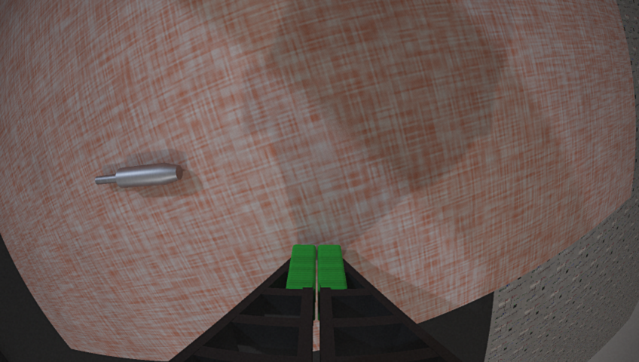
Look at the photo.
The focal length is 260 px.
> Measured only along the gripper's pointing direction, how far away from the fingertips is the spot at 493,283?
Along the tool axis, the spot at 493,283 sits beyond the tool tip by 0.7cm.
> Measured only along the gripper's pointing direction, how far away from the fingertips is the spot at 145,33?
Along the tool axis, the spot at 145,33 sits beyond the tool tip by 0.5cm.
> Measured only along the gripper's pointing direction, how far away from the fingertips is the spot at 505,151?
Along the tool axis, the spot at 505,151 sits beyond the tool tip by 0.8cm.
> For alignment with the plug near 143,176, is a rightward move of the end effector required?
no
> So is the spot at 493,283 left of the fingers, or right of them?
To reach the spot at 493,283, the hand has to go right.
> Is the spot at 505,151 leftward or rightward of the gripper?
To center on the spot at 505,151, the arm must translate right.
